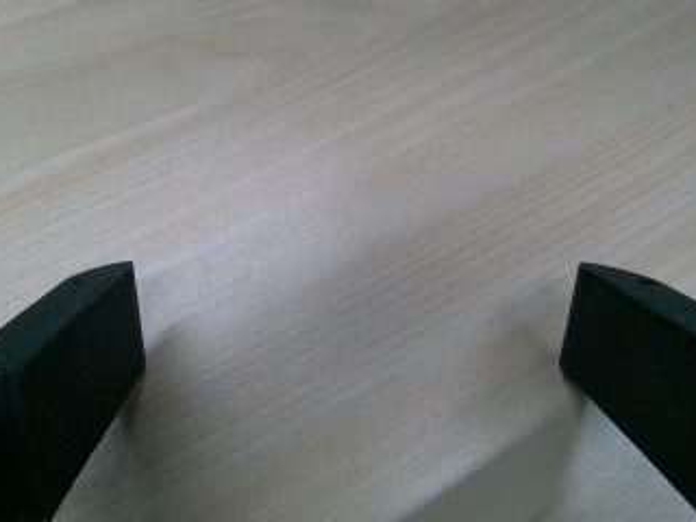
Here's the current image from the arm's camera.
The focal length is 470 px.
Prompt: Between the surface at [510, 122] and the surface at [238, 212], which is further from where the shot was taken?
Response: The surface at [510, 122]

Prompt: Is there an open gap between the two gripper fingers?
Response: Yes, the two fingers are held apart with nothing between them.

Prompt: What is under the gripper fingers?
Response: A pale wood-grain surface

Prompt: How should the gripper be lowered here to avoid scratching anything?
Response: Lower it slowly and stop before the fingertips press or drag on the surface below.

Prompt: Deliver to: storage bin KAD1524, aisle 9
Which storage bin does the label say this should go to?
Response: The label says it should go to storage bin KAD1524.

